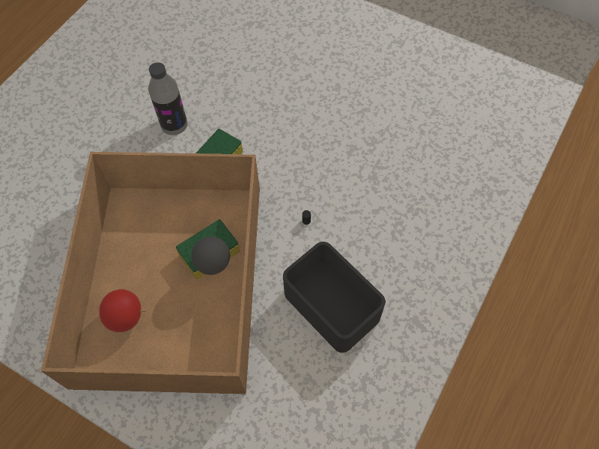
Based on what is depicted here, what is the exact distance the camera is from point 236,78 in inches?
53.09

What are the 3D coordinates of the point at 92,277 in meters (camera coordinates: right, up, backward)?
(-0.378, -0.096, -1.125)

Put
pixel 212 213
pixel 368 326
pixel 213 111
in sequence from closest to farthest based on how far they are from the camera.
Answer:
pixel 368 326 → pixel 212 213 → pixel 213 111

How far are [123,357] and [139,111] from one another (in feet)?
1.745

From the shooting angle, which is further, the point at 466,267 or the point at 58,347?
the point at 466,267

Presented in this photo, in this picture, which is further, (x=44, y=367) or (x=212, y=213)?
(x=212, y=213)

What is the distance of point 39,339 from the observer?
1076 millimetres

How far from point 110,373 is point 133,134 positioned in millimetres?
545

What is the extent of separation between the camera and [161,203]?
1198 mm

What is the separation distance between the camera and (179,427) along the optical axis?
1004 millimetres

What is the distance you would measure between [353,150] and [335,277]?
0.286 m

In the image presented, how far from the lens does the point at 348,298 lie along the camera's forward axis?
1.103 m

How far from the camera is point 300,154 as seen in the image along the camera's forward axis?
4.110 feet

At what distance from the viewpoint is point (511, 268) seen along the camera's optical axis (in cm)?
197.9

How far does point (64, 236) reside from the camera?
3.839 ft

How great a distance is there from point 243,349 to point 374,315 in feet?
0.717

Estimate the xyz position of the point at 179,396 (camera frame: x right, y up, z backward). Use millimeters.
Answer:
(-201, -287, -1028)

